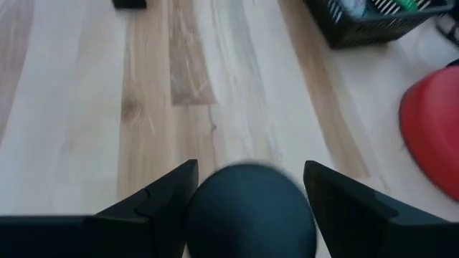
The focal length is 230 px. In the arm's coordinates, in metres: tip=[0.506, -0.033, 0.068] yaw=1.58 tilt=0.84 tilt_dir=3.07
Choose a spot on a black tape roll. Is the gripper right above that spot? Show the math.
Black tape roll: at (250, 210)
Where the gripper would land: (235, 201)
Error right in the image ≈ -0.006 m (as if seen from straight overhead; perspective puts the point's pixel right of the landing spot)
Error up in the image ≈ -0.023 m
Image right, in the arm's axes = (cos(yaw), sin(yaw)) = (cos(1.58), sin(1.58)) = (-0.009, 1.000)
Image up, in the arm's axes = (-sin(yaw), cos(yaw)) = (-1.000, -0.009)
Move = error right * image right + error up * image up = -0.006 * (-0.009, 1.000) + (-0.023) * (-1.000, -0.009) = (0.023, -0.006) m
Goal = tip + move = (0.506, -0.033) + (0.023, -0.006) = (0.529, -0.039) m
Distance to move = sqrt(0.023^2 + (-0.006)^2) = 0.024 m
Lined up (within 0.02 m)? 0.024 >= 0.02, so no
